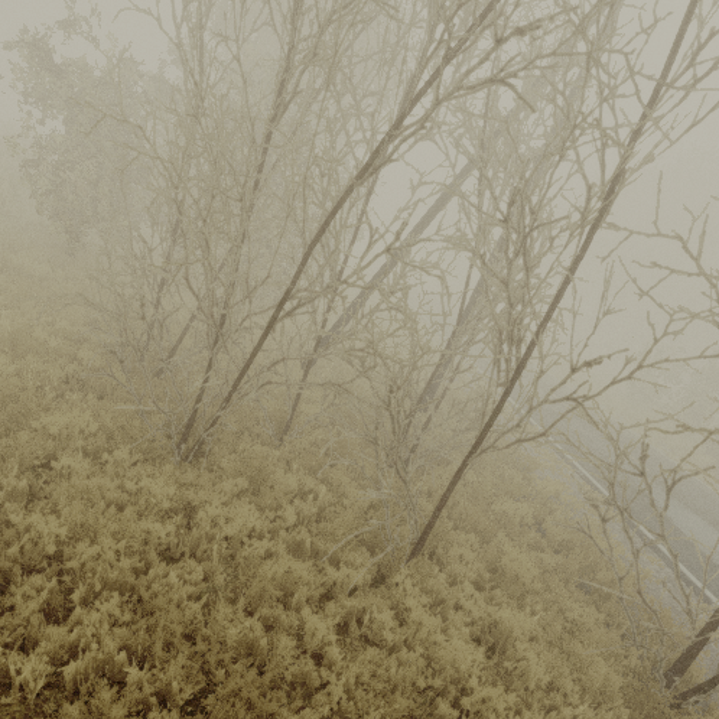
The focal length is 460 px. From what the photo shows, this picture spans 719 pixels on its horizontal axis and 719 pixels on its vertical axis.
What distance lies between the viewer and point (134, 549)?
4.79 meters

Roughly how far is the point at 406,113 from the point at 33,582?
587cm

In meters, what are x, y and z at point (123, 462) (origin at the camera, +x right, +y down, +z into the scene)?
(-3.19, 1.40, 5.94)

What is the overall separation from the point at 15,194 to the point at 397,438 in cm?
1627

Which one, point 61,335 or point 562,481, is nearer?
point 61,335

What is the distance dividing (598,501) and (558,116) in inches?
266

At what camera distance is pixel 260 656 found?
464 centimetres

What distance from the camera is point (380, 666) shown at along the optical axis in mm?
5096

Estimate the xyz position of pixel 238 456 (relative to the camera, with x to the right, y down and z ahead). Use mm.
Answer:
(-1958, 1583, 7241)

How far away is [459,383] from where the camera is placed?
16981 mm

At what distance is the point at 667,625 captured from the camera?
23.9 ft

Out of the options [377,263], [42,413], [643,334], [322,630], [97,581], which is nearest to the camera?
[97,581]

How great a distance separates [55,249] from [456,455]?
12775 mm

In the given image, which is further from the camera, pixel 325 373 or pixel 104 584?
pixel 325 373

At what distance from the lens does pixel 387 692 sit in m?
4.55

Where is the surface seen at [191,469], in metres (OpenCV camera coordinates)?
(-2.55, 1.68, 6.71)

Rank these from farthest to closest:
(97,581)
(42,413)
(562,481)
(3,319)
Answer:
(562,481) > (3,319) > (42,413) > (97,581)

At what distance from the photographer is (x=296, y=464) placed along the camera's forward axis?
8.00m

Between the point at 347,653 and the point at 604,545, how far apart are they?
6.02 m

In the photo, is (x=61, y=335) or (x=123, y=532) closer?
(x=123, y=532)
